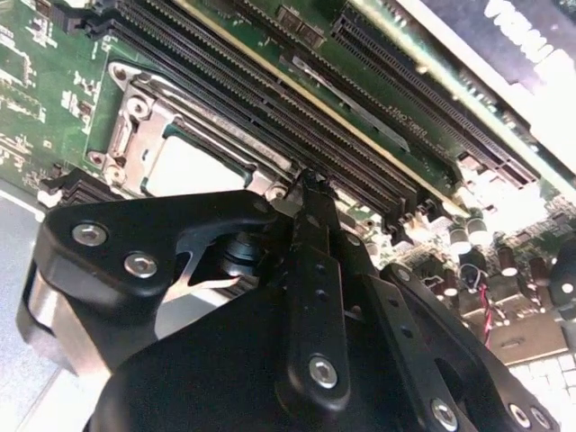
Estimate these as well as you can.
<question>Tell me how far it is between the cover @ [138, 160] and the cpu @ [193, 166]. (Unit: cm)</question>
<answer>2.9 cm</answer>
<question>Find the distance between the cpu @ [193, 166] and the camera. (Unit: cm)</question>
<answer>15.8 cm</answer>
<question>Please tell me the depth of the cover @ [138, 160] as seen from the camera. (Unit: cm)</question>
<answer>16.5 cm</answer>
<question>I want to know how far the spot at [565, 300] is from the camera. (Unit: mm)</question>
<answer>155 mm</answer>
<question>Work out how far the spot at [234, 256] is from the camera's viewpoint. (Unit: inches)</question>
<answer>4.2 in</answer>
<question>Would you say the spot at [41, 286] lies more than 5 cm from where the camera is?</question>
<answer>yes</answer>
